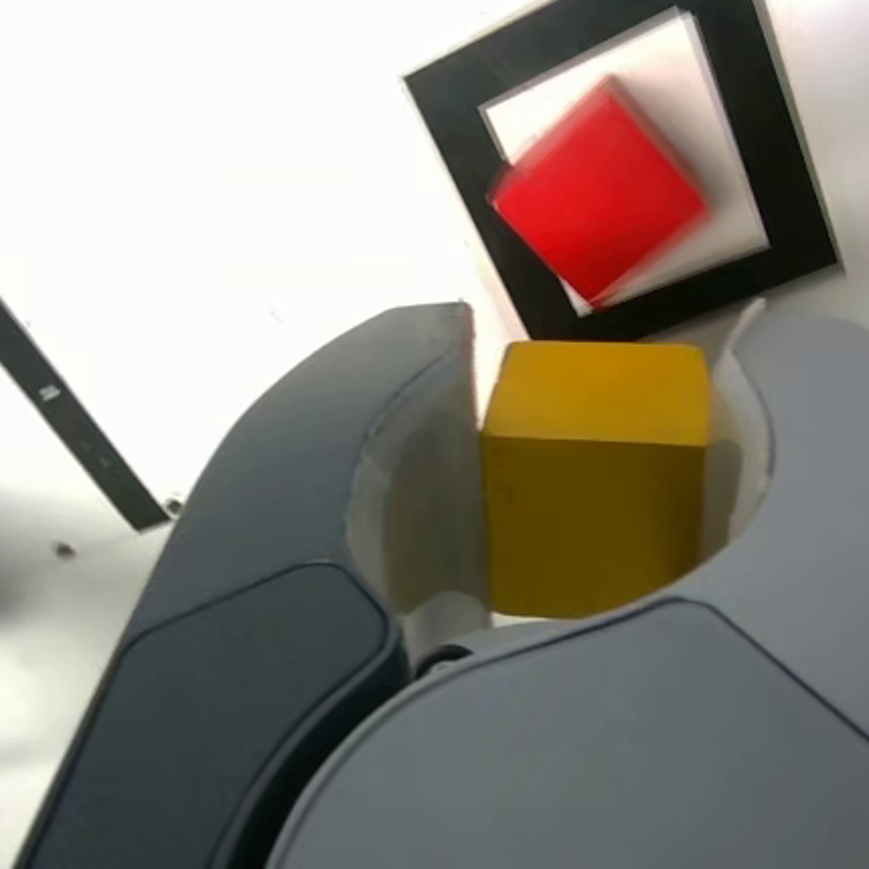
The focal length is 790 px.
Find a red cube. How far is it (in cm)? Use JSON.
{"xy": [598, 195], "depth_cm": 21.0}
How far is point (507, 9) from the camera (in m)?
0.218
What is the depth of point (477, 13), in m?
0.220
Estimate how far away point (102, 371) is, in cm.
29.4
